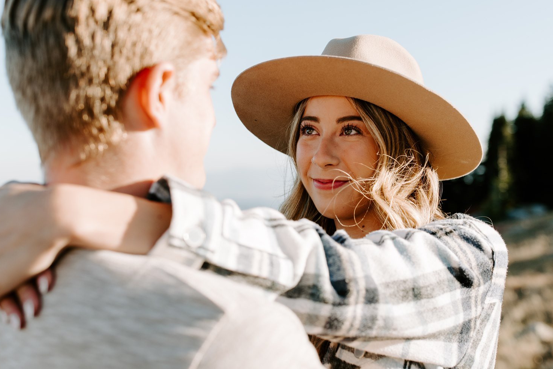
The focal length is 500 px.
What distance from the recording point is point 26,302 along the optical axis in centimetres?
111

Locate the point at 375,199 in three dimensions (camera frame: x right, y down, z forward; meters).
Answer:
(0.52, 0.08, 2.58)

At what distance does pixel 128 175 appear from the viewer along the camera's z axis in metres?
1.28

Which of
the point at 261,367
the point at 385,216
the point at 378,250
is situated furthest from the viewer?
the point at 385,216

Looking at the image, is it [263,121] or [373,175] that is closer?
[373,175]

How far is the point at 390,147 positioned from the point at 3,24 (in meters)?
1.97

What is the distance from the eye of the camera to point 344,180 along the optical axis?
2796mm

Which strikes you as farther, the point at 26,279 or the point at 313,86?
the point at 313,86

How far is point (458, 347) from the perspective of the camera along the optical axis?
1.75 meters

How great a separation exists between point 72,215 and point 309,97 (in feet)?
6.88

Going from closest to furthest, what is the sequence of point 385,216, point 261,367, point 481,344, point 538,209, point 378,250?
point 261,367, point 378,250, point 481,344, point 385,216, point 538,209

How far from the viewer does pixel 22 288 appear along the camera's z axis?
44.4 inches

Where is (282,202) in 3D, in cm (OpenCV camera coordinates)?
(5, 13, 364)

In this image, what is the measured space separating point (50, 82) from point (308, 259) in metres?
0.76

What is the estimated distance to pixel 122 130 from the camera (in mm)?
1267

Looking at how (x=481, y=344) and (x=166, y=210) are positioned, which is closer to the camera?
(x=166, y=210)

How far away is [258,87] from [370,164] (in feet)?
2.90

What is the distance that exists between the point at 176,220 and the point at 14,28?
64 centimetres

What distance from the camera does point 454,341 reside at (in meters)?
1.72

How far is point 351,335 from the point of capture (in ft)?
4.45

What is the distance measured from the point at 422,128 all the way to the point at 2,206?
7.34ft

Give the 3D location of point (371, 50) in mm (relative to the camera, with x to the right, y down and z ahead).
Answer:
(506, -707, 2629)

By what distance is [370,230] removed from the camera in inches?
109
